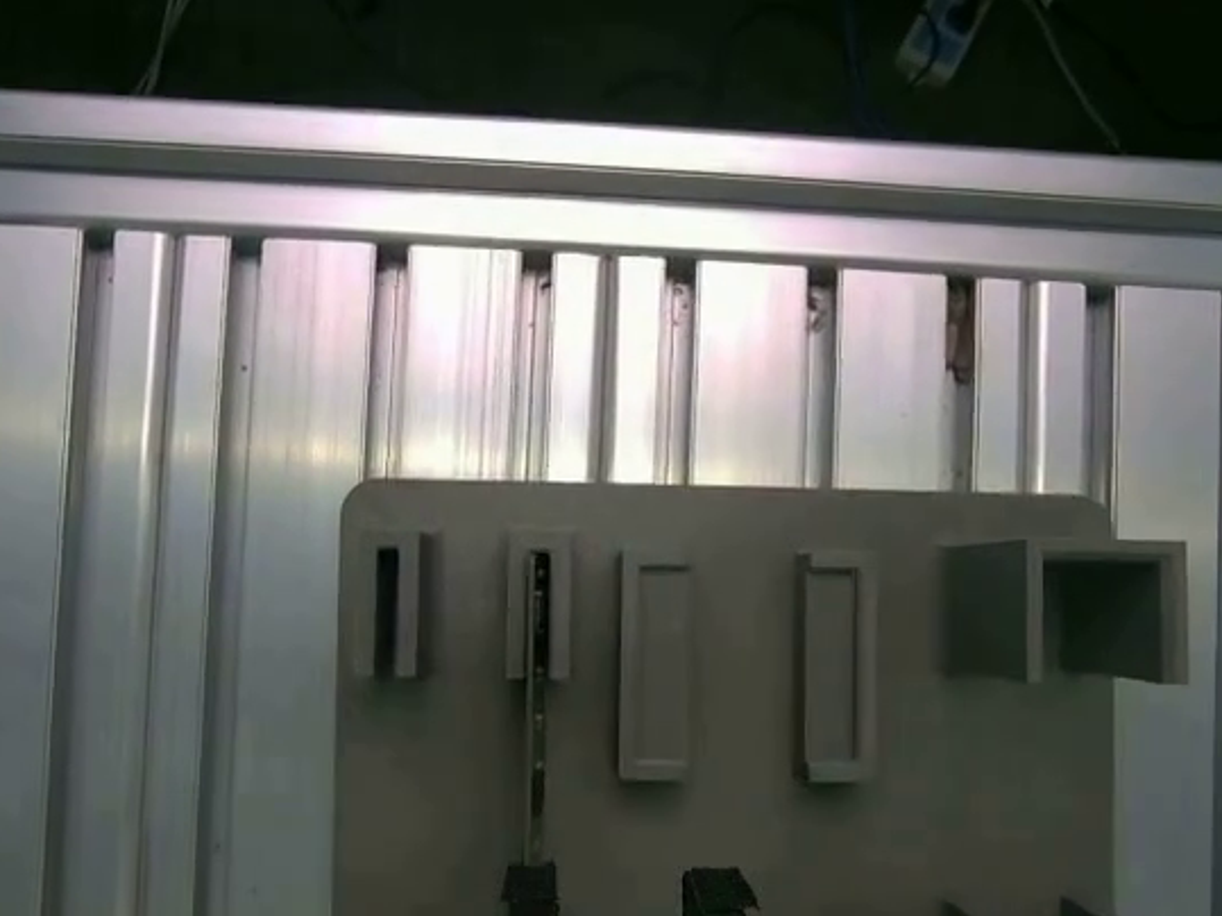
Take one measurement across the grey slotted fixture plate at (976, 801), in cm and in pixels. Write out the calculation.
True span ≈ 20.6 cm
Edge pixels: (339, 776), (1112, 792)
Span in the image = √((1112 − 339)² + (792 − 776)²) = 773 px
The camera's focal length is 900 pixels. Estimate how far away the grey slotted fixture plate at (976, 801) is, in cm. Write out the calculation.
Distance from the camera = focal length × true span / span in the image = 900 × 20.6 / 773 = 24.0 cm
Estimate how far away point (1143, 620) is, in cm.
21.0
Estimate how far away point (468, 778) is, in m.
0.233
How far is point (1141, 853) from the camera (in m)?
0.244
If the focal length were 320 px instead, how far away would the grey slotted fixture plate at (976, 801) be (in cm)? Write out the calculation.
Distance from the camera = focal length × true span / span in the image = 320 × 20.6 / 773 = 8.5 cm
